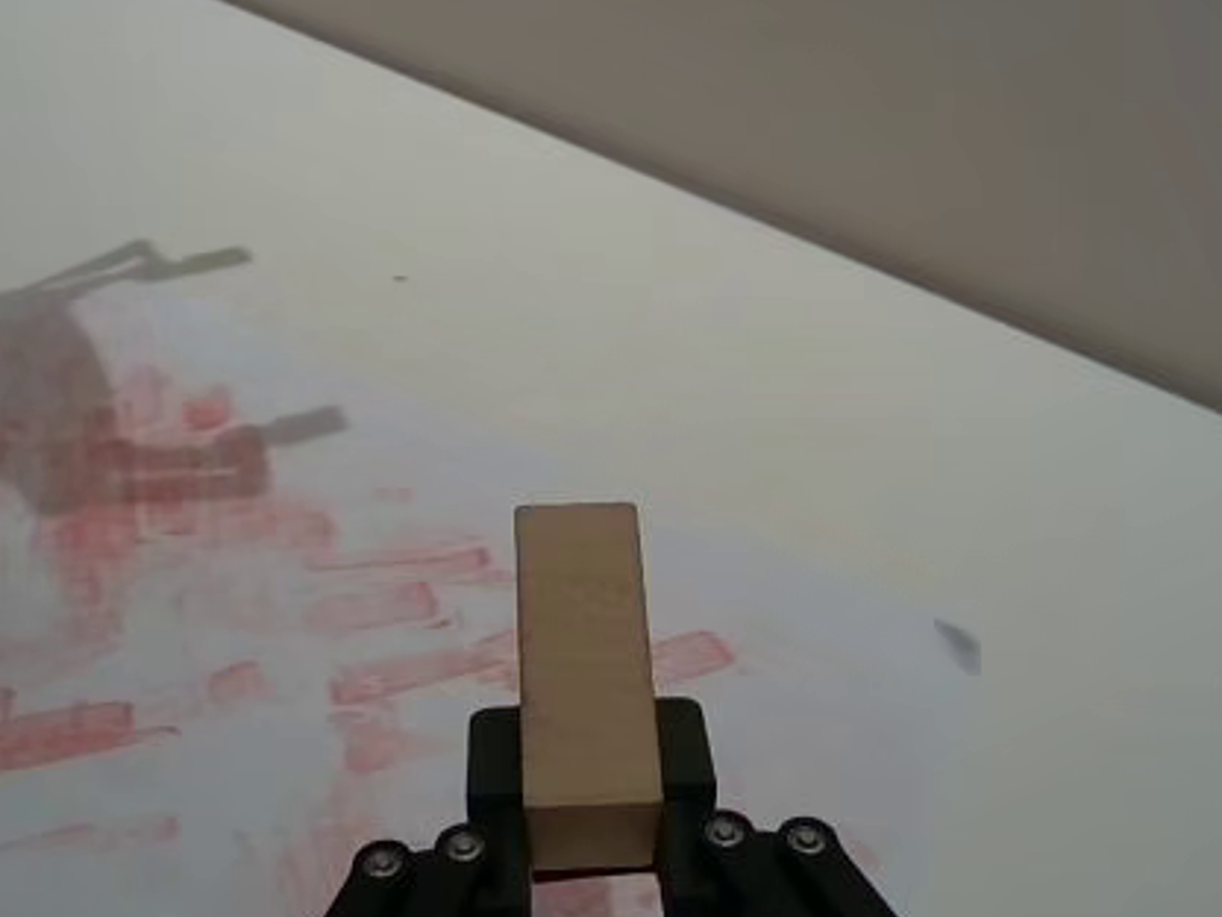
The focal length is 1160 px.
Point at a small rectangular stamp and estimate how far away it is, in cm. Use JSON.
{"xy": [583, 677], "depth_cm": 16.3}
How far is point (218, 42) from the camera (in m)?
0.479
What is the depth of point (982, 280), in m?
0.398
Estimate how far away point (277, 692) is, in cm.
27.7
